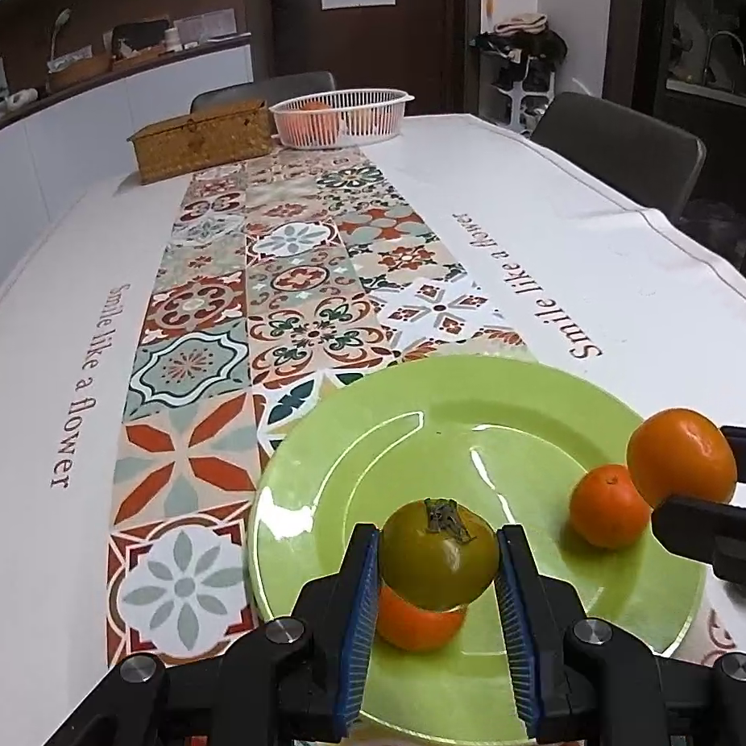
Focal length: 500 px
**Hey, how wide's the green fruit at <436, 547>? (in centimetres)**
2.8cm

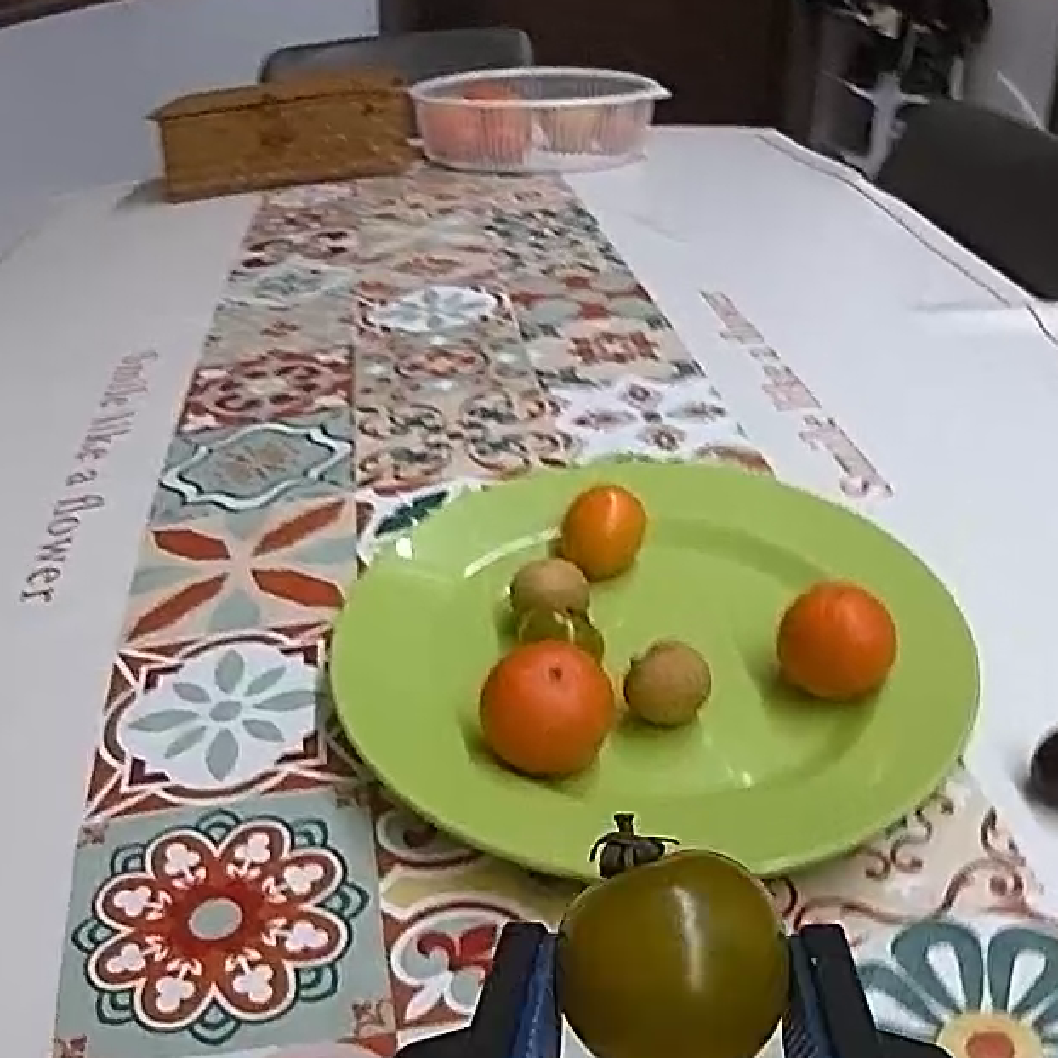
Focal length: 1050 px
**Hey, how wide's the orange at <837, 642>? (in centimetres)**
3.9cm

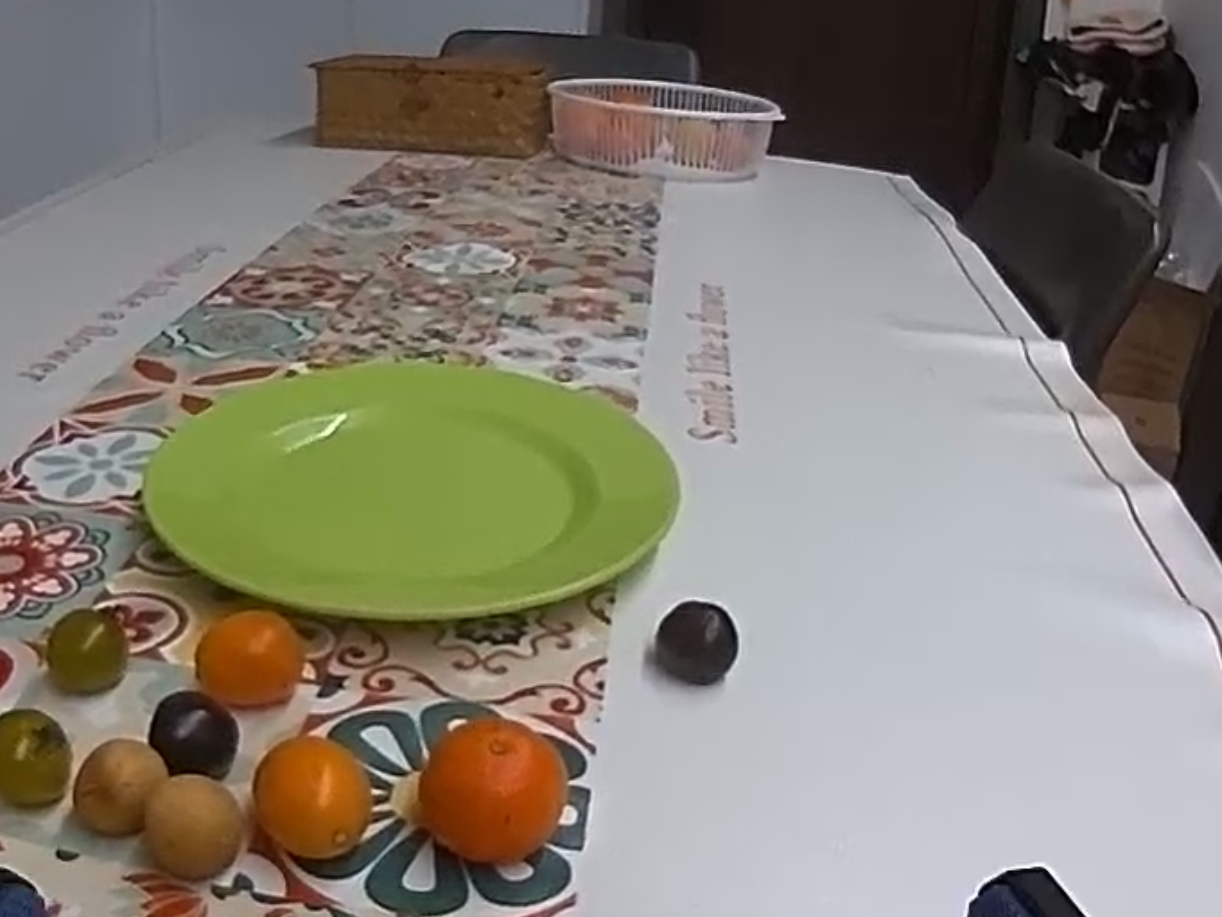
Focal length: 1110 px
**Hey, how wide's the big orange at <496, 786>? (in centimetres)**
3.9cm

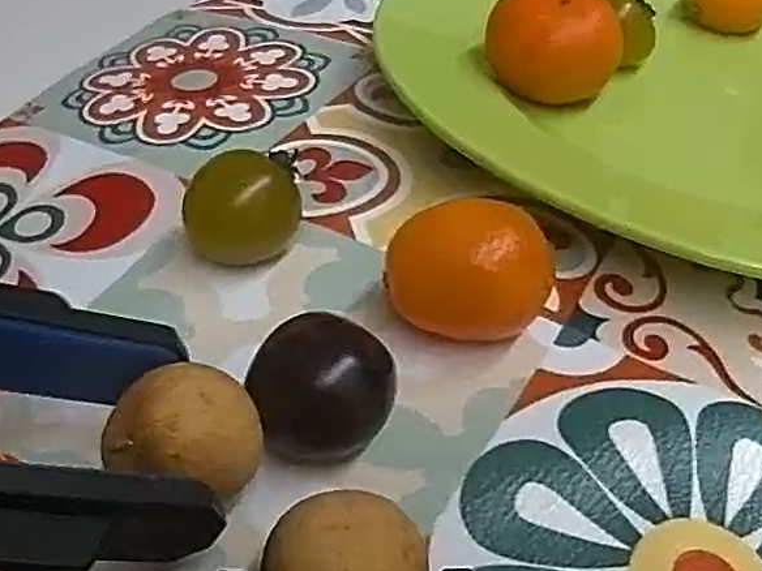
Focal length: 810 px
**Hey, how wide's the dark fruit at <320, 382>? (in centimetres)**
2.6cm

